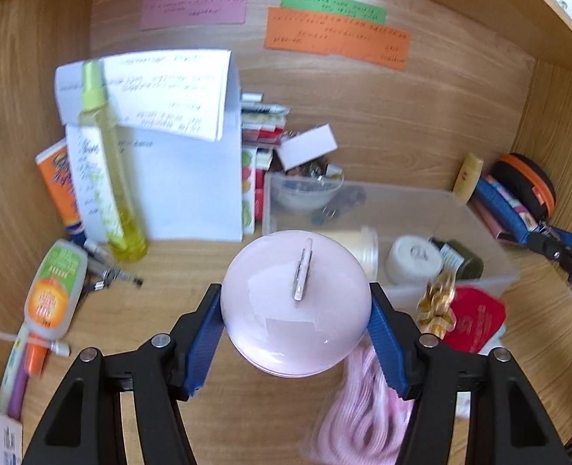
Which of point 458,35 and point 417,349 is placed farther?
point 458,35

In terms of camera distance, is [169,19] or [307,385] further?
[169,19]

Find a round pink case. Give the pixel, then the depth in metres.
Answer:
[295,300], 0.091 metres

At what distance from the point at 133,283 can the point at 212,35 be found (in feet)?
1.042

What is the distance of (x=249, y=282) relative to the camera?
96 mm

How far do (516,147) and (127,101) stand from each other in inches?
26.09

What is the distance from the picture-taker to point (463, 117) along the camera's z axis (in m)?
0.367

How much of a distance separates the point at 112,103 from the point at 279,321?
0.768ft

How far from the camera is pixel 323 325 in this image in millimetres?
89

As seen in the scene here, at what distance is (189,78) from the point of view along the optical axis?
0.536 feet

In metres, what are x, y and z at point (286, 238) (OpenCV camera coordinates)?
(0.000, 0.003, 0.110)

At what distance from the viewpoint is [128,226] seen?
252 mm

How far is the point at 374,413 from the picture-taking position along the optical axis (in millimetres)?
154

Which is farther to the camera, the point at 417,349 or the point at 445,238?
the point at 445,238

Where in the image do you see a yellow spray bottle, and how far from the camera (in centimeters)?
(110,166), 20.4 centimeters

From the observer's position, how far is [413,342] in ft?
0.236

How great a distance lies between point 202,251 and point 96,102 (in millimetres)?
198

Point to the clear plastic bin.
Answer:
[486, 240]

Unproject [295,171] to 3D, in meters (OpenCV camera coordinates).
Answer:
(0.012, -0.076, 0.324)

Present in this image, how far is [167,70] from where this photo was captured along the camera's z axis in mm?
161
